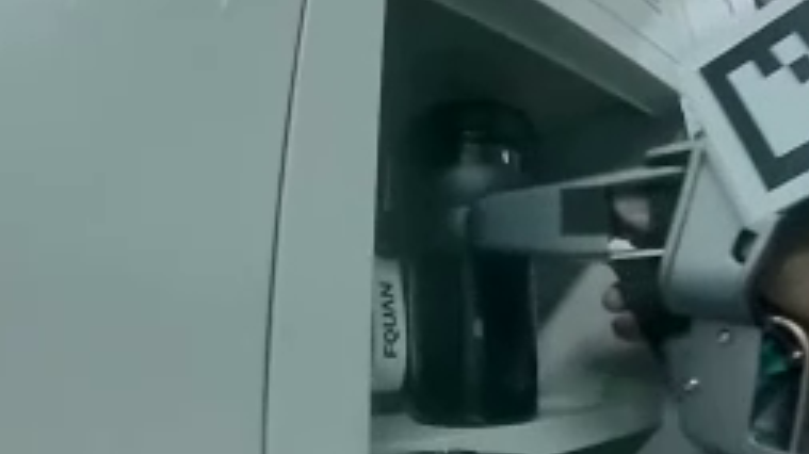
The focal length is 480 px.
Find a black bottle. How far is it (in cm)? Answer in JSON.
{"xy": [471, 375], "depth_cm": 26.1}
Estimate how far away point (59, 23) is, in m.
0.100
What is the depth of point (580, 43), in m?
0.269
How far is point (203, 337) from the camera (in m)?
0.109
